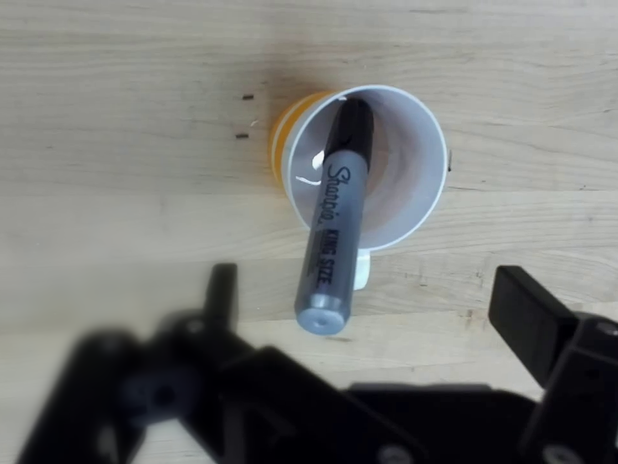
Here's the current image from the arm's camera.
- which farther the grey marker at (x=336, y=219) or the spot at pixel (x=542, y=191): the spot at pixel (x=542, y=191)
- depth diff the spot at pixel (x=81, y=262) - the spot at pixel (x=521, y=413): 17.5 centimetres
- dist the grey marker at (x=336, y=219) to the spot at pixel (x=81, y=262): 16.6 centimetres
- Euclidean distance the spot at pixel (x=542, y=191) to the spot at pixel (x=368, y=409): 29.2 centimetres
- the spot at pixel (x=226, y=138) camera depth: 26.9 centimetres
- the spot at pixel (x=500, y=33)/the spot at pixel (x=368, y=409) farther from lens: the spot at pixel (x=500, y=33)
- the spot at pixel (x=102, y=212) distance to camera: 26.4 centimetres
